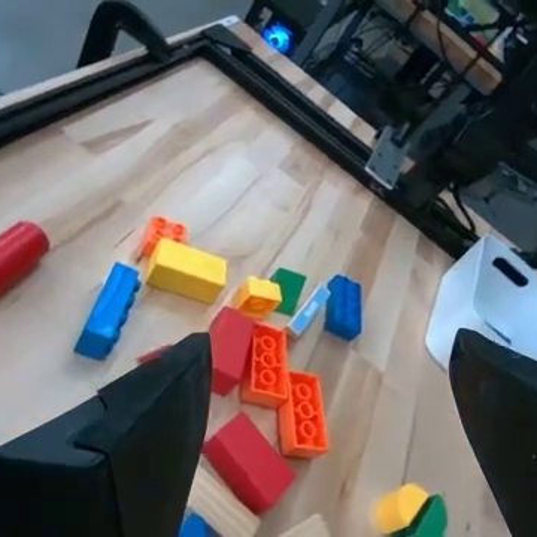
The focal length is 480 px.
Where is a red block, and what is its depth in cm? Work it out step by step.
Location: (248, 463)
Endpoints: (220, 431), (278, 499)
Apparent span = √((278 − 220)² + (499 − 431)²) = 89 px
Real span ≈ 5.9 cm
Distance from the camera = focal length × real span / apparent span = 480 × 5.9 / 89 = 31.8 cm
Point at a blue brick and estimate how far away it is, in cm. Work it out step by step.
Location: (99, 336)
Endpoints: (89, 357), (131, 268)
Apparent span = √((131 − 89)² + (357 − 268)²) = 98 px
Real span ≈ 7.0 cm
Distance from the camera = focal length × real span / apparent span = 480 × 7.0 / 98 = 34.3 cm
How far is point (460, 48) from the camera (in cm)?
180.7
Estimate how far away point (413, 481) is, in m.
0.43
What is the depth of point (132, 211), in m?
0.44
